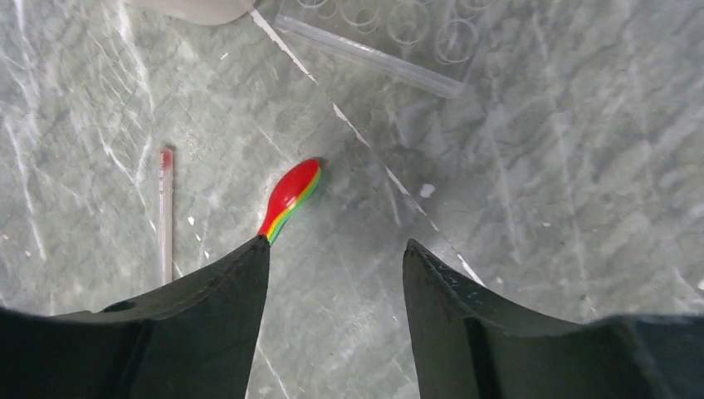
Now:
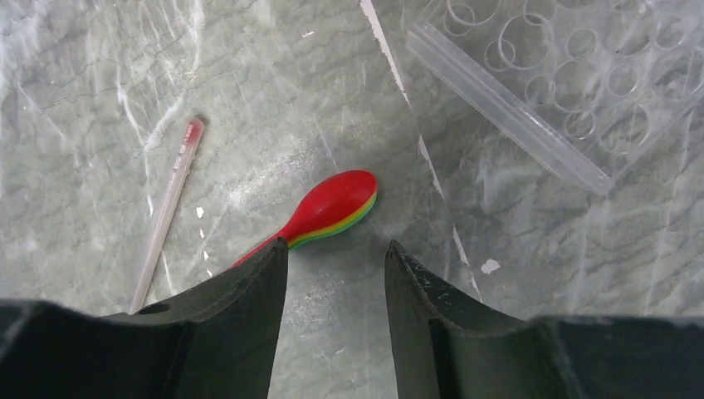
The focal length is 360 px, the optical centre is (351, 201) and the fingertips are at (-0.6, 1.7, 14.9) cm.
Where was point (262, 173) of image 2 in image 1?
[227, 173]
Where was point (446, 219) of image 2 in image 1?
[377, 163]
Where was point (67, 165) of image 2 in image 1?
[85, 216]
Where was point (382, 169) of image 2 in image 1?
[314, 140]
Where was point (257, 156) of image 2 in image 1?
[219, 162]
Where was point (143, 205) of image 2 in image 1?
[148, 229]
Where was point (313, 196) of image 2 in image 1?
[278, 189]
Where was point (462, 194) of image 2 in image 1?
[382, 139]
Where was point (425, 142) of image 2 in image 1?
[339, 107]
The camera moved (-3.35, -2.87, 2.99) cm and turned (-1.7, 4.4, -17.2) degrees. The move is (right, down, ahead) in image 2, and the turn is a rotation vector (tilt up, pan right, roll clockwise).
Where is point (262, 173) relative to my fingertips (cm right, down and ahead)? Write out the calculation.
In image 1: (227, 173)
Lens distortion: small
Corrected for the turn = (227, 173) rotated by (1.7, -4.4, 17.2) degrees = (211, 121)
Parallax in y = 121 - 173 = -52 px
Pixels from centre = 121 - 201 = -80 px
Depth = (focal length × move down - pixels from centre × move ahead) / parallax = (360 × (-2.87) - (-80) × 2.99) / (-52) = (-1033.2 - (-239.2)) / (-52) = -794 / (-52) = 15.3 cm
Right of the camera = (x - centre x) × depth / focal length = (262 - 351) × 15.3 / 360 = -3.8 cm
Down from the camera = (y - centre y) × depth / focal length = (173 - 201) × 15.3 / 360 = -1.2 cm
From the fingertips = (right, down, depth) - fingertips = (-3.8, -1.2, 15.3) - (-0.6, 1.7, 14.9) = (-3.2, -2.9, 0.4) cm
Between the fingers? no
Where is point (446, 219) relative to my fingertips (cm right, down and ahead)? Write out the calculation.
In image 1: (377, 163)
Lens distortion: small
Corrected for the turn = (377, 163) rotated by (1.7, -4.4, 17.2) degrees = (361, 158)
Parallax in x = 361 - 446 = -85 px
Pixels from centre = 361 - 351 = 10 px
Depth = (focal length × move right - pixels from centre × move ahead) / parallax = (360 × (-3.35) - 10 × 2.99) / (-85) = (-1206 - 29.9) / (-85) = -1235.9 / (-85) = 14.5 cm
Right of the camera = (x - centre x) × depth / focal length = (446 - 351) × 14.5 / 360 = 3.8 cm
Down from the camera = (y - centre y) × depth / focal length = (219 - 201) × 14.5 / 360 = 0.7 cm
From the fingertips = (right, down, depth) - fingertips = (3.8, 0.7, 14.5) - (-0.6, 1.7, 14.9) = (4.4, -1.0, -0.4) cm
Between the fingers? maybe
